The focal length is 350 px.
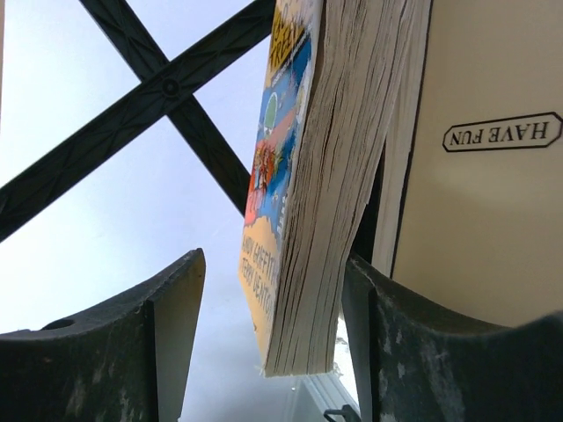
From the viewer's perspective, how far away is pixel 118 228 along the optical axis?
54.2 centimetres

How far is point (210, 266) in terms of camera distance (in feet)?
2.011

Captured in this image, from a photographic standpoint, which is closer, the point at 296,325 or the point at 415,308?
the point at 415,308

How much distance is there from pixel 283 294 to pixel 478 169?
3.20 inches

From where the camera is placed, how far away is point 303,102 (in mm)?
125

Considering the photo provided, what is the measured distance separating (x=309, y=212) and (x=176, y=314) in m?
0.059

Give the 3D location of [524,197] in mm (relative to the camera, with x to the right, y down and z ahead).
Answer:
(69, -5, 97)

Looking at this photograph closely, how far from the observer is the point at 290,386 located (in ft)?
2.461

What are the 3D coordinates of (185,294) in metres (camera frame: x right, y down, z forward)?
(-0.035, 0.028, 0.120)

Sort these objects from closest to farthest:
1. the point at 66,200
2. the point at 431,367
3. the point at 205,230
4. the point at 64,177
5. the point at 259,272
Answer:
the point at 431,367, the point at 259,272, the point at 64,177, the point at 66,200, the point at 205,230

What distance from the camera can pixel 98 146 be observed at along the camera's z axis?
0.243m

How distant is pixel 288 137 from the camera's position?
0.139 m

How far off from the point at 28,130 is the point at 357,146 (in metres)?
0.516

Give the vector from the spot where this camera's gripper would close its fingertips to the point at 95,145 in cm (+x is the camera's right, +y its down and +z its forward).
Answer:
(-12.8, -6.8, 9.4)

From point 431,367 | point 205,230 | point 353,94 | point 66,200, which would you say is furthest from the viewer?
point 205,230

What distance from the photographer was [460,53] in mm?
123

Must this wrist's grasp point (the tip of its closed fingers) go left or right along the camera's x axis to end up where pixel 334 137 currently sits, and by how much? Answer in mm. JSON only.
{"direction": "right", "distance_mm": 24}

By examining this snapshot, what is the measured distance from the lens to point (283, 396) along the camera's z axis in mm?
750

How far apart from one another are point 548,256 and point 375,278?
0.150ft

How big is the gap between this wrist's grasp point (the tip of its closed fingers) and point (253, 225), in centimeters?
4.3

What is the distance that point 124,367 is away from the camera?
7.5 centimetres

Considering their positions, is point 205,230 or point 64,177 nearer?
point 64,177

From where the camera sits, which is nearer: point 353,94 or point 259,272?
point 353,94

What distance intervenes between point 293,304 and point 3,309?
580 millimetres

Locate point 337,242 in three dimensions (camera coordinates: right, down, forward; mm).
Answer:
(21, 11, 134)

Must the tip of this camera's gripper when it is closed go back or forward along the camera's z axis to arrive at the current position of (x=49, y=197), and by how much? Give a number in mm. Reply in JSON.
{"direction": "forward", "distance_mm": 85}

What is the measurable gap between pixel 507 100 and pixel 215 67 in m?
0.214
